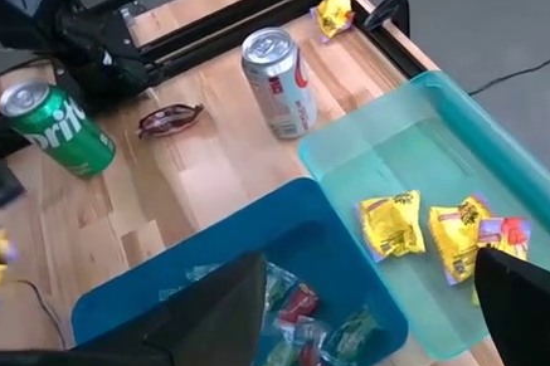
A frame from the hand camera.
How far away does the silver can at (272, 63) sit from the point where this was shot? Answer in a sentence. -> I'd say 415 mm.
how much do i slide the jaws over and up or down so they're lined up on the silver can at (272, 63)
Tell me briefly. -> About 78 mm to the left and 35 mm up.
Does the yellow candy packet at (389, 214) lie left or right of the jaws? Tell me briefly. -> Easy: right.
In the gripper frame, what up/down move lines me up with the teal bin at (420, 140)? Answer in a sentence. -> For the arm to point straight at the teal bin at (420, 140), its up/down shift in the gripper's own frame is 55 mm down.
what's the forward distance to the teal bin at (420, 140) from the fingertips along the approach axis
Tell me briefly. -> About 385 mm, forward only.
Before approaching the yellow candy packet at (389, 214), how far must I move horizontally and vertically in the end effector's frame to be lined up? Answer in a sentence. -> The sideways and vertical offset from the gripper's axis to the yellow candy packet at (389, 214) is 43 mm to the right and 113 mm down.
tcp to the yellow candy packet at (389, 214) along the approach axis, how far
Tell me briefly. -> Around 296 mm to go.
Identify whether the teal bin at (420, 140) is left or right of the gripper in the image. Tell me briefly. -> Right.
